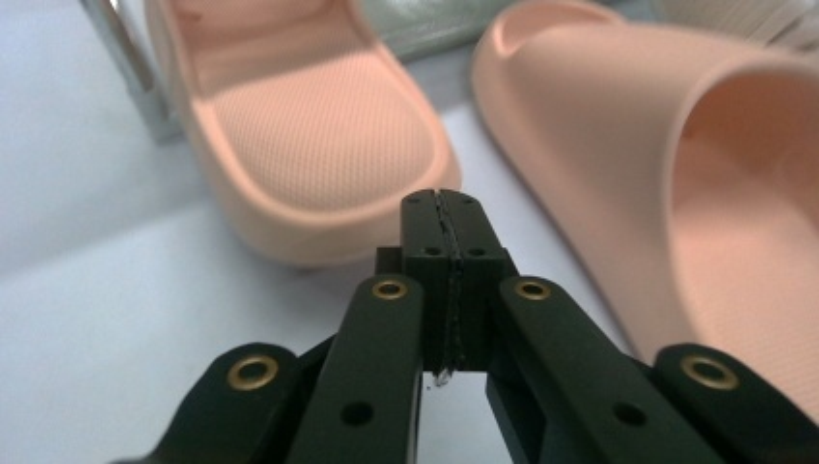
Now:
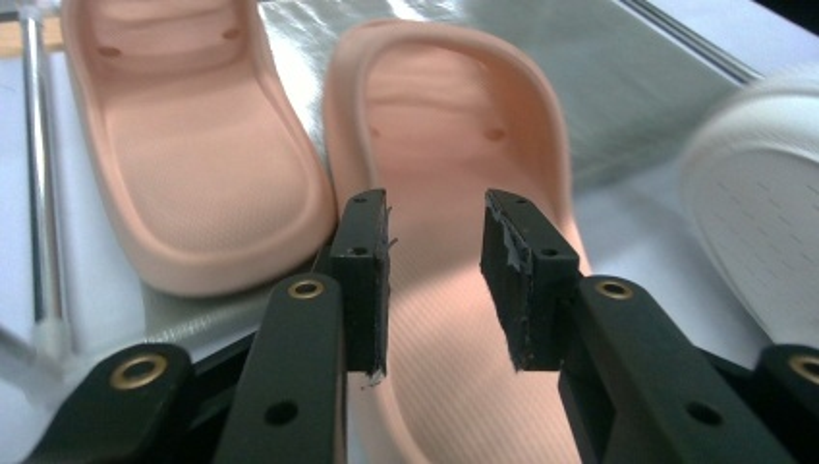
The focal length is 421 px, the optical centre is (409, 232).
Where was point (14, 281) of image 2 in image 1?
[111, 73]
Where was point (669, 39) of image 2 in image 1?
out of view
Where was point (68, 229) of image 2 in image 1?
[142, 42]
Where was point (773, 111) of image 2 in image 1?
out of view
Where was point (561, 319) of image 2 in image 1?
on the gripper
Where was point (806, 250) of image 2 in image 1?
out of view
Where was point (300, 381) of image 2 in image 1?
on the gripper
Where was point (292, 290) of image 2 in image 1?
on the gripper
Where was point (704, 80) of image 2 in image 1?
out of view
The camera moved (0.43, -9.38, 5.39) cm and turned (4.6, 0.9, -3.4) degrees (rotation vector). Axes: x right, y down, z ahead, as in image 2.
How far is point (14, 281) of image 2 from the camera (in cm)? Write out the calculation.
Match in image 1: (111, 73)
Lens distortion: small
Corrected for the turn = (111, 73) rotated by (-4.6, -0.9, 3.4) degrees = (118, 92)
Parallax in y = 92 - 281 = -189 px
Pixels from centre = 92 - 232 = -140 px
Depth = (focal length * move down - pixels from centre * move ahead) / parallax = (421 * (-9.38) - (-140) * 5.39) / (-189) = (-3948.98 - (-754.6)) / (-189) = -3194.38 / (-189) = 16.9 cm
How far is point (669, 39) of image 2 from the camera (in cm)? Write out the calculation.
Match in image 1: out of view, so can't triangulate
Depth by eye: about 36.3 cm
